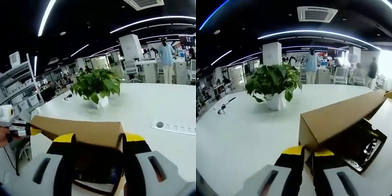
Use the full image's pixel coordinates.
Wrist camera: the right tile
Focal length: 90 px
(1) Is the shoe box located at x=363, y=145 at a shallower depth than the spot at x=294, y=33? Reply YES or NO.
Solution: YES.
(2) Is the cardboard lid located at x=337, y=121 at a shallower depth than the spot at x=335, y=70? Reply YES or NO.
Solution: YES.
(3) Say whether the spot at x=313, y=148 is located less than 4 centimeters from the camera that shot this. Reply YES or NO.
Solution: NO.
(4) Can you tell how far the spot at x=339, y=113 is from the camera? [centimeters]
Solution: 9.9
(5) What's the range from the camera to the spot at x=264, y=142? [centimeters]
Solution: 33.3
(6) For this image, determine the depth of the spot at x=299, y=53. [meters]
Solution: 5.488
